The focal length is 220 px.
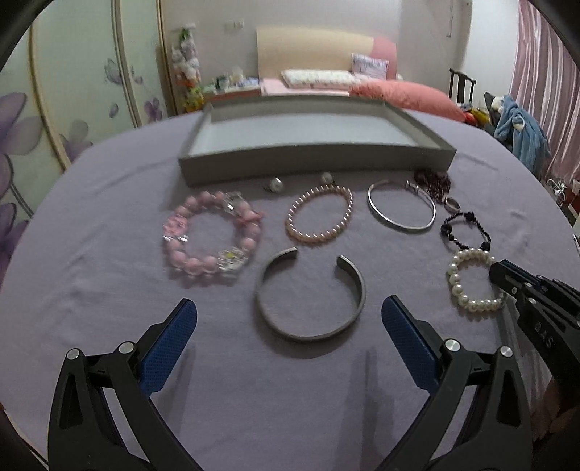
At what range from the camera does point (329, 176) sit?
0.194 m

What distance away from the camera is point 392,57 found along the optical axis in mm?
1592

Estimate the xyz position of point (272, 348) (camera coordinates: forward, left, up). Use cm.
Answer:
(10.8, 0.9, -6.0)

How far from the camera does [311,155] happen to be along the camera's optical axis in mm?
187

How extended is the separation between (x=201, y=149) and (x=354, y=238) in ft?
0.682

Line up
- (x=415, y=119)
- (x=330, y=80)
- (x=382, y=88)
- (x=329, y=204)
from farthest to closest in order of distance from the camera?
(x=330, y=80) > (x=382, y=88) > (x=415, y=119) > (x=329, y=204)

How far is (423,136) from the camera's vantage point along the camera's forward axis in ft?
0.849

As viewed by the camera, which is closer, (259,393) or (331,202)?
(259,393)

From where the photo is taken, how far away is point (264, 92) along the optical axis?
151.5 cm

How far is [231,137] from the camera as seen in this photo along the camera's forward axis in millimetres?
266

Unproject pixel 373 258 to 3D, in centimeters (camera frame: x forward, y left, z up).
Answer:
(14.6, -5.8, -1.6)

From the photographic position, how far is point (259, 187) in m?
0.194

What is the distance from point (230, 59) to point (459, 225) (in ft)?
7.362

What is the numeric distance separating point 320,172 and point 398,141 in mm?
160

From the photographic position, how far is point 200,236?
0.158 meters

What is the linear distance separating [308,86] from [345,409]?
1.889m

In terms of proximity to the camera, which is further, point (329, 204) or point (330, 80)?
point (330, 80)
